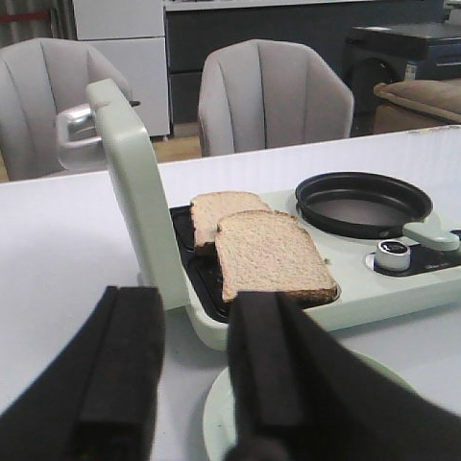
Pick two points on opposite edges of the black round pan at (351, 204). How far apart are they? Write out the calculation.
Physical size ≈ 16.5 cm
Opposite edges: (297, 205), (431, 205)
Size in pixels = 431 - 297 = 134 px
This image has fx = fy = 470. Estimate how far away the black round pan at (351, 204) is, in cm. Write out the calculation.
Distance from the camera = focal length * physical size / size in pixels = 470 * 16.5 / 134 = 57.9 cm
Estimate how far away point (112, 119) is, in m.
0.37
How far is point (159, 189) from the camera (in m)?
0.34
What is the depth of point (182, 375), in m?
0.44
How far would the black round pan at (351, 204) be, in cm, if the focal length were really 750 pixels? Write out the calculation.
Distance from the camera = focal length * physical size / size in pixels = 750 * 16.5 / 134 = 92.4 cm
